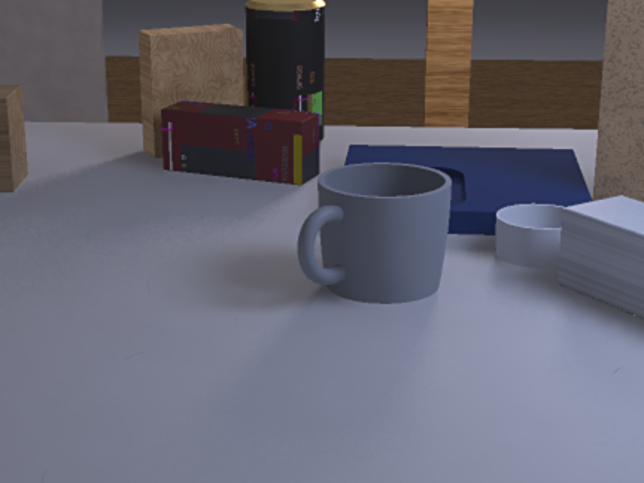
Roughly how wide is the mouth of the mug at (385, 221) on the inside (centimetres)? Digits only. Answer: 7.2
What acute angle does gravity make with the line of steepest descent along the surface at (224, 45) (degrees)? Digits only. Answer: 0
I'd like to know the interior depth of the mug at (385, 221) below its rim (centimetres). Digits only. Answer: 6.3
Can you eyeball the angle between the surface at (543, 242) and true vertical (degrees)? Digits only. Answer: 2
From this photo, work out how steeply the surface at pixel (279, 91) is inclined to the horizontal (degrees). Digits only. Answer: 90
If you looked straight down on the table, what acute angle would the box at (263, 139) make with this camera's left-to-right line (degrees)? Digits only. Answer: 22
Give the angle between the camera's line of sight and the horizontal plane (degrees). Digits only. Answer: 18
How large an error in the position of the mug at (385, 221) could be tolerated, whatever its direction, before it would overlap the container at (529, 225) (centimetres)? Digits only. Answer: 5.2
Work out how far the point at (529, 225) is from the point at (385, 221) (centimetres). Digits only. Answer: 16.4
